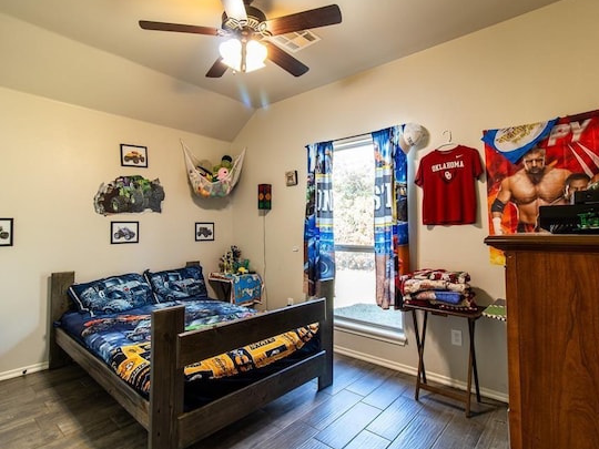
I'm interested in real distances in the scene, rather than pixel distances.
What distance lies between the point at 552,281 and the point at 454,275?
170cm

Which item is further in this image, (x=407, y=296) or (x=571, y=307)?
(x=407, y=296)

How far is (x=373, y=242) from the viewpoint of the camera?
3217 millimetres

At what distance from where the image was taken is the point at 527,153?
2.35 meters

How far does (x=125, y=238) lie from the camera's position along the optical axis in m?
3.40

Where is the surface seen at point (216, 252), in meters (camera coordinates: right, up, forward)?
(-1.16, -0.39, 4.31)

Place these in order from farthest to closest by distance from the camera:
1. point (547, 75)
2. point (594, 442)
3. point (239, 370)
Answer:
point (547, 75), point (239, 370), point (594, 442)

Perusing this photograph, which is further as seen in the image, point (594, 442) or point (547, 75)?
point (547, 75)

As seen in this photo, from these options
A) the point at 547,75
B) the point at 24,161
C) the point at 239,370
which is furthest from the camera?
the point at 24,161

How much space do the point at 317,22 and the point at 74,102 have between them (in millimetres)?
2656

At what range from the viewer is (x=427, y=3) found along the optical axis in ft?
7.33

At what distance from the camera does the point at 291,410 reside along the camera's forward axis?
2.24m

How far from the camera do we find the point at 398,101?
2968 millimetres

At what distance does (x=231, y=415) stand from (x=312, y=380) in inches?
36.4

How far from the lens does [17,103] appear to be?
2.71 m

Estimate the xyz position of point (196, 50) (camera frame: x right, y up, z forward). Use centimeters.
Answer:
(-91, 154, 271)

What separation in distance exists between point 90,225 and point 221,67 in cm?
215

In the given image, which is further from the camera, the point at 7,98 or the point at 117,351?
the point at 7,98

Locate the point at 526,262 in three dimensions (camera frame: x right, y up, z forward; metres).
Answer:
(0.59, -0.10, 0.85)

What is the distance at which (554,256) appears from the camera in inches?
32.6

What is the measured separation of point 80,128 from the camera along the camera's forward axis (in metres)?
3.09

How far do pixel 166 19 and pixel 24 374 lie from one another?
10.8 feet

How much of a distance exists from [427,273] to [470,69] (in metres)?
1.69
